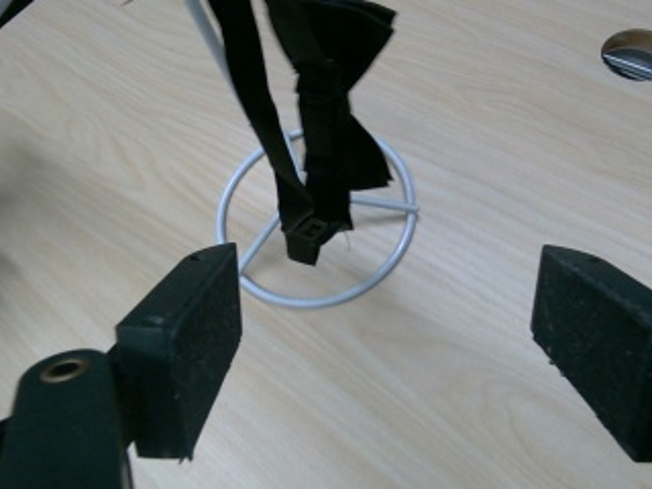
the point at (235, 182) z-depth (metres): 0.323
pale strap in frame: 0.
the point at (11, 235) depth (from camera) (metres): 0.354
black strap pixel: (324, 123)
